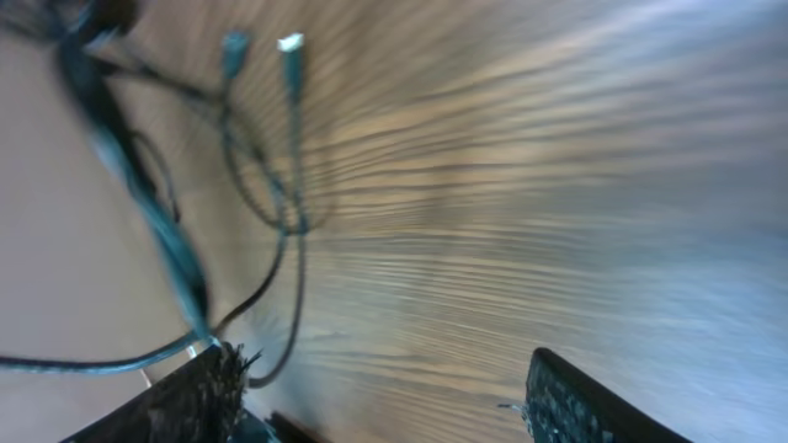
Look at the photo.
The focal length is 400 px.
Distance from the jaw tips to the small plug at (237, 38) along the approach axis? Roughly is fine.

245 millimetres forward.

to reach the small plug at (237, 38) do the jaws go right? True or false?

false

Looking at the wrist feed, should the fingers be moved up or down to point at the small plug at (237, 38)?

Shift up.

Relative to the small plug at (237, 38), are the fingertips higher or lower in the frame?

In the frame, the fingertips appear lower than the small plug at (237, 38).

